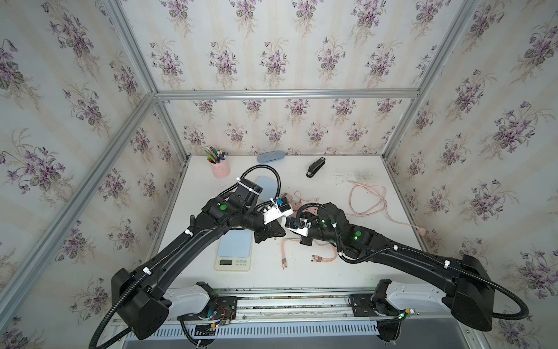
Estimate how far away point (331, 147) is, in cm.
123.5
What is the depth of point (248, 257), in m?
0.834
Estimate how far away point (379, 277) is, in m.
0.811
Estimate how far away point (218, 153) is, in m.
1.063
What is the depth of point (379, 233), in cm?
55.3
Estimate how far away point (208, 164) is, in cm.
106.2
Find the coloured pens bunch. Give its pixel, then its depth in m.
(215, 156), 1.074 m
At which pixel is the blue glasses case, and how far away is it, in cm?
(265, 158), 116.9 cm
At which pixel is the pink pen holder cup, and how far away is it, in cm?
(222, 170), 105.5 cm
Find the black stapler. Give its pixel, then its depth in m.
(314, 168), 1.104 m
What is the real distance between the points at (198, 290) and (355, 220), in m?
0.689
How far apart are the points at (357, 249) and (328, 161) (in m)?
0.729
